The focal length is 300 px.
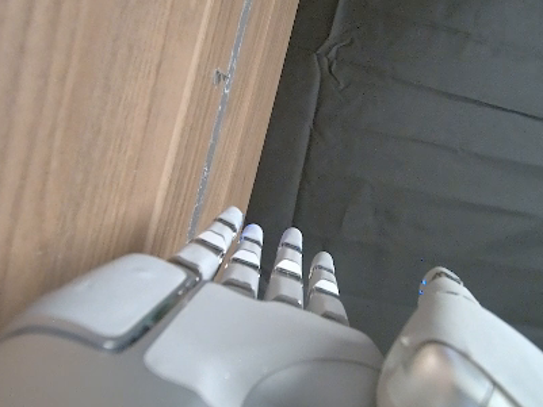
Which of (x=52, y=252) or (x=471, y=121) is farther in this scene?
(x=471, y=121)

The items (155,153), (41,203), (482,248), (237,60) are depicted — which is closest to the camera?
(41,203)

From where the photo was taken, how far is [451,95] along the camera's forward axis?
54.5 cm

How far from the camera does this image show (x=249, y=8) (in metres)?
0.330

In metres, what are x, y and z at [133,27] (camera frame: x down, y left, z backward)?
(-0.080, 0.067, -0.168)

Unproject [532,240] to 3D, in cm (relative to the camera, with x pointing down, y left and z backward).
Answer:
(6.5, -51.5, -52.4)

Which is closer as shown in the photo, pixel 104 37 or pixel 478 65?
pixel 104 37

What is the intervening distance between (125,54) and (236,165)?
256mm

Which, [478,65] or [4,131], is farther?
[478,65]

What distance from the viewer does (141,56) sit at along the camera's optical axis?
18.0 cm

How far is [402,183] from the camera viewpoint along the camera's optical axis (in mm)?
551

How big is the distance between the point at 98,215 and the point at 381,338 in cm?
54.1

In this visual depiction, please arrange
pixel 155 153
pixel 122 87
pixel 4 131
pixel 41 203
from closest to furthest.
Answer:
pixel 4 131 < pixel 41 203 < pixel 122 87 < pixel 155 153

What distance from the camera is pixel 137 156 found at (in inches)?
7.73

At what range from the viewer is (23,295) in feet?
0.454

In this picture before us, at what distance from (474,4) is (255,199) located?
0.532 m

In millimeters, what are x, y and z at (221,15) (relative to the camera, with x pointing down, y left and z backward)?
(-141, 38, -268)

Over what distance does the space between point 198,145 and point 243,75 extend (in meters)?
0.121

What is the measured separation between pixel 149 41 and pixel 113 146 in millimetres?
58

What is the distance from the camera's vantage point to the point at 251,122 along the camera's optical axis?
441 mm

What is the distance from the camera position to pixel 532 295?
52.2cm

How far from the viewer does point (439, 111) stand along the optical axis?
54.7 centimetres

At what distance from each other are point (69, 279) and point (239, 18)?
256mm
